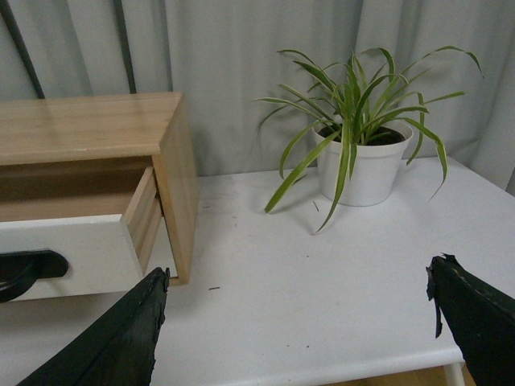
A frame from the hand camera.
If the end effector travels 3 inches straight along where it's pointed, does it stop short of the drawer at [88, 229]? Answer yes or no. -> Yes
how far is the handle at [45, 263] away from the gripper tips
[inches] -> The gap from the gripper tips to the handle at [45, 263] is around 9.2 inches.
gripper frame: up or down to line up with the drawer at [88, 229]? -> To aim directly at the drawer at [88, 229], the end effector must shift, in its own frame, down.
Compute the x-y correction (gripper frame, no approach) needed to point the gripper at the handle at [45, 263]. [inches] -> The in-plane displacement from the gripper axis to the handle at [45, 263] amounts to 6.9 inches to the left and 4.0 inches down.
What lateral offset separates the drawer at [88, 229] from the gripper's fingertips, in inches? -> Relative to the jaws, the side-to-side position of the drawer at [88, 229] is 5.4 inches to the left.
